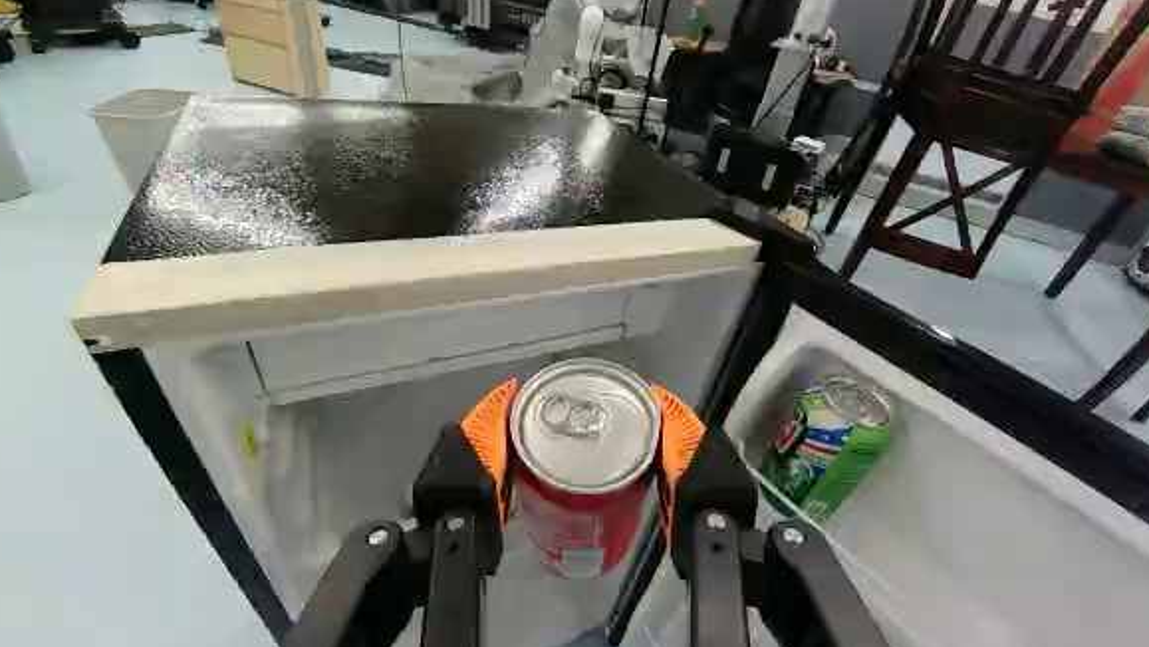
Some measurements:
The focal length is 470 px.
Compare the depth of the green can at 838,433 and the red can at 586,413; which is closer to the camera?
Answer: The red can is nearer.
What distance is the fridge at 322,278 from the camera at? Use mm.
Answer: It's about 266 millimeters away.
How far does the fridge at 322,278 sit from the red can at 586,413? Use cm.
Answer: It comes to 19.4 centimeters.
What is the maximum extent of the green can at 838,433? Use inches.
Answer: It's 4.1 inches long.
